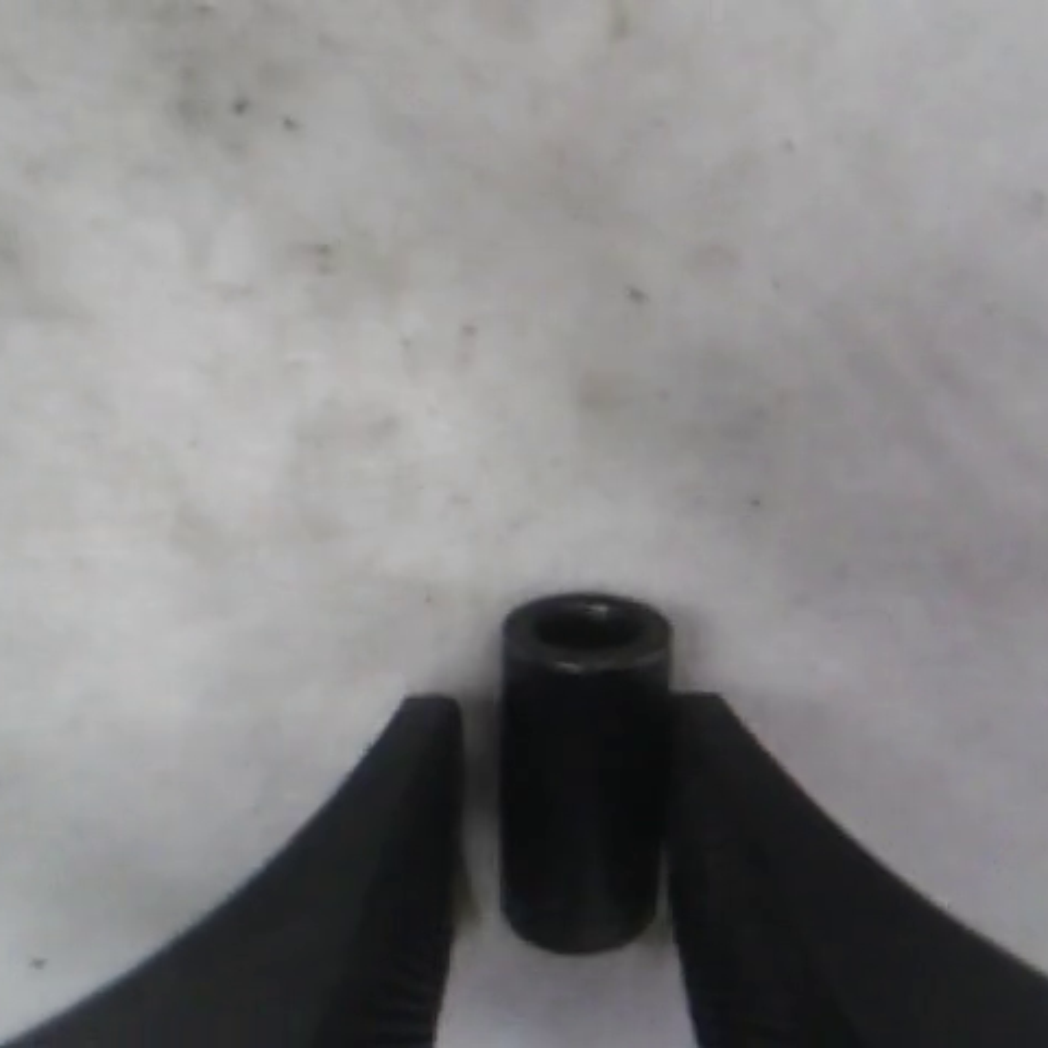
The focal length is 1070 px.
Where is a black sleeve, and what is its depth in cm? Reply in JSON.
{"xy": [586, 787], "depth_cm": 10.8}
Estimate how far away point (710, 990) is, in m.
0.10
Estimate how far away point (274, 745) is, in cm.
12.2
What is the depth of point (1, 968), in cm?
12.8
